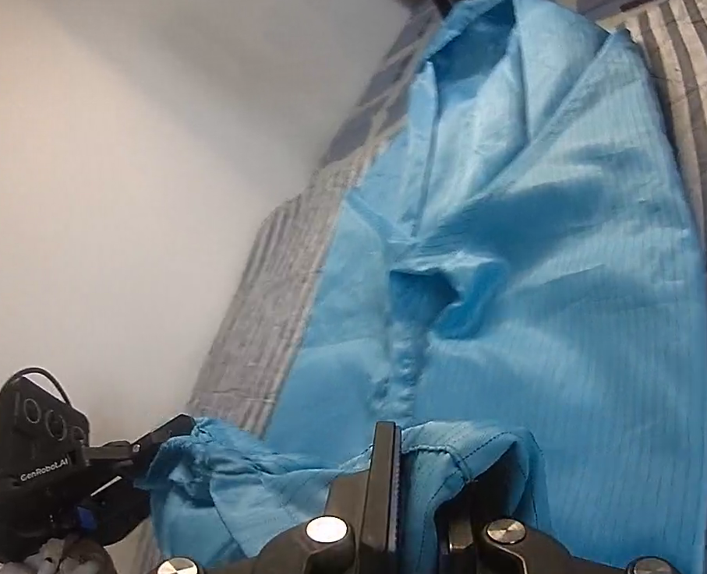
- 3D distance between the point at (305, 54) and the point at (456, 125) (cm): 47
- deeper object, the point at (224, 63) vs the point at (456, 125): point at (224, 63)
- camera depth of the point at (281, 391) (cm): 42
